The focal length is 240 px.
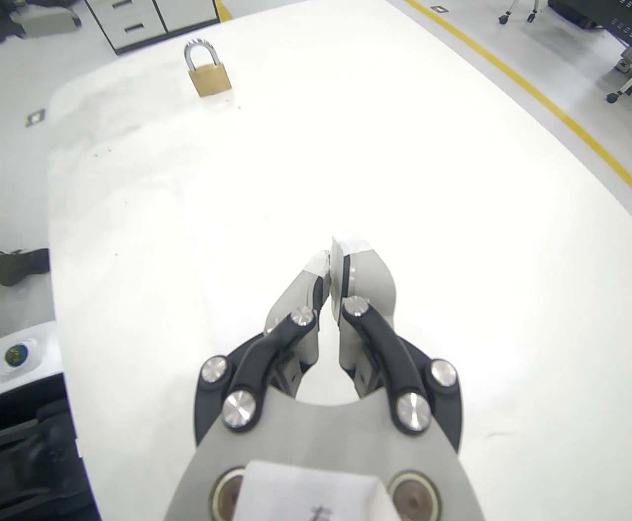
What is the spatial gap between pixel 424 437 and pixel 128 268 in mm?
263

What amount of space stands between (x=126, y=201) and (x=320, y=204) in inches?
8.22

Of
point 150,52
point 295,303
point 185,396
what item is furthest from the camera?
point 150,52

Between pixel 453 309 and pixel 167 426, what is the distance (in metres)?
0.249

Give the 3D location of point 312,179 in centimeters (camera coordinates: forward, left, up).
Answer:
(25.1, 0.4, 7.0)

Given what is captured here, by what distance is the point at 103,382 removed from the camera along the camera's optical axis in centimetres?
18.1

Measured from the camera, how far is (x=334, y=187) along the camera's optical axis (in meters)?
0.247

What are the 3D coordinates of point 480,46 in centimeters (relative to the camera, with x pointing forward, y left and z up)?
(166.1, -122.1, 147.9)

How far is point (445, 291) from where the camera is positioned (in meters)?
0.206

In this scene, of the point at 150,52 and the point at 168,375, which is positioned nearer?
the point at 168,375

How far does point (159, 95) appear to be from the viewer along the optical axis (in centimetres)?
31.0

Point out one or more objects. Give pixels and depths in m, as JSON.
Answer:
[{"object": "lock", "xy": [207, 74], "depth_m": 0.290}]

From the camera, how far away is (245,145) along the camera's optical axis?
0.888ft

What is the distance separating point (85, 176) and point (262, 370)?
0.342 meters

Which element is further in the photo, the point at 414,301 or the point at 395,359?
the point at 414,301

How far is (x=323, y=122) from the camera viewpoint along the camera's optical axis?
0.932ft

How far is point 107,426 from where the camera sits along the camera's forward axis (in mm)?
169

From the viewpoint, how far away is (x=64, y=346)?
7.59 inches
